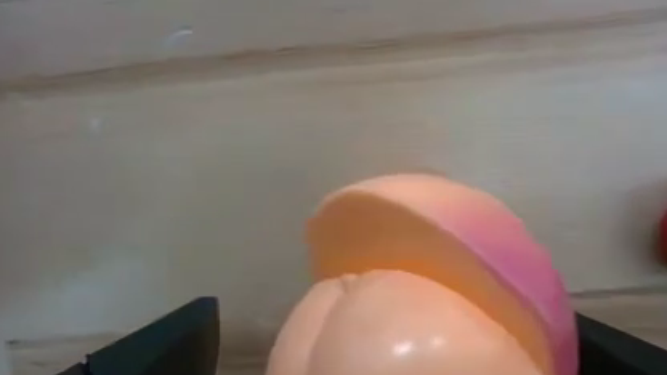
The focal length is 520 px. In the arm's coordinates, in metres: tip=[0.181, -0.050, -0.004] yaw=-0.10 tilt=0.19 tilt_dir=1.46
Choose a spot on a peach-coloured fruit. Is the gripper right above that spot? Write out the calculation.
Peach-coloured fruit: pixel (417, 369)
Spot straight below the gripper: (373, 320)
Error right in the picture ≈ 0.003 m
Error up in the picture ≈ 0.004 m
Picture right, in the arm's axes = (cos(yaw), sin(yaw)) = (cos(-0.10), sin(-0.10)) = (0.995, -0.100)
Picture up, in the arm's axes = (-sin(yaw), cos(yaw)) = (0.100, 0.995)
Move = error right × picture right + error up × picture up = 0.003 × (0.995, -0.100) + 0.004 × (0.100, 0.995) = (0.003, 0.004) m
New position = tip + move = (0.181, -0.050) + (0.003, 0.004) = (0.184, -0.046) m
Length of the move = √(0.003² + 0.004²) = 0.005 m
Lined up (within 0.02 m)? 0.005 < 0.02, so yes
